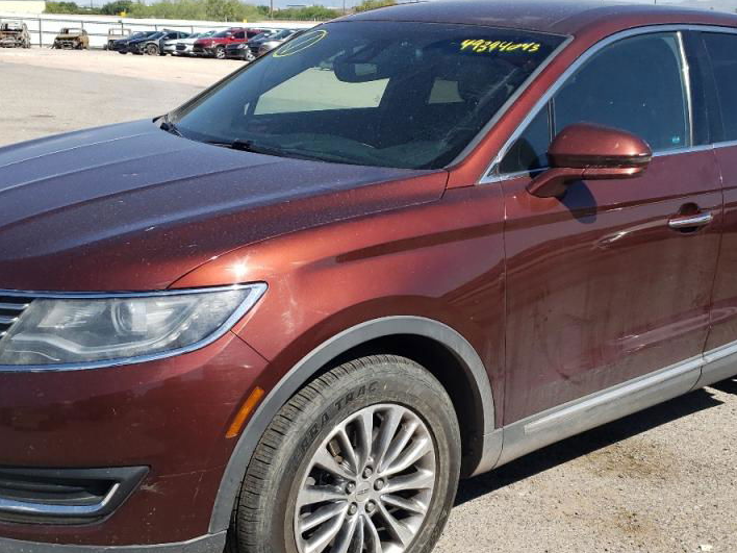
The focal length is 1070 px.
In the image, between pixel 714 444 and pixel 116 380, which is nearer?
pixel 116 380

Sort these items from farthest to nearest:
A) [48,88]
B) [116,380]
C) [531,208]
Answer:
[48,88] → [531,208] → [116,380]

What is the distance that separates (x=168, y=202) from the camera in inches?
123

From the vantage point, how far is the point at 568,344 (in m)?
3.65

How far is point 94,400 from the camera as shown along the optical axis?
2.65m

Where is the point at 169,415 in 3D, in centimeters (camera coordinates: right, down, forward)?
(-50, 35, 268)

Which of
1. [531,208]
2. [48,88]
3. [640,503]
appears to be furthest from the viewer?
[48,88]

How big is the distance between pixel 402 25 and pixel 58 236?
1.93 metres

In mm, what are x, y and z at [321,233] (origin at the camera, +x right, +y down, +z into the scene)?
(-131, -118, 2965)

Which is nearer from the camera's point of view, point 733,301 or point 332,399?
point 332,399

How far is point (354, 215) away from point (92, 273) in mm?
762

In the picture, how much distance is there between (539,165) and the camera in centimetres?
354

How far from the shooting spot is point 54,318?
2.73 m

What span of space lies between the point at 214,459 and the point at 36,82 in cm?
2511

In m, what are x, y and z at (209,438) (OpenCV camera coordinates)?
(-0.41, 0.42, 2.74)

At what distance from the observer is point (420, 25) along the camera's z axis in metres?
4.27

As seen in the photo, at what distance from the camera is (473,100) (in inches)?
144

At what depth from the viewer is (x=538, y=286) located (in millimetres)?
3477

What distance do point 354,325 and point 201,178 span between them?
77 cm

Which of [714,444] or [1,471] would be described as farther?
[714,444]

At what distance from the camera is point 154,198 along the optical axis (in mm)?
3181

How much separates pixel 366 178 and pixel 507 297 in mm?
583

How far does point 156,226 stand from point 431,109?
1192 millimetres
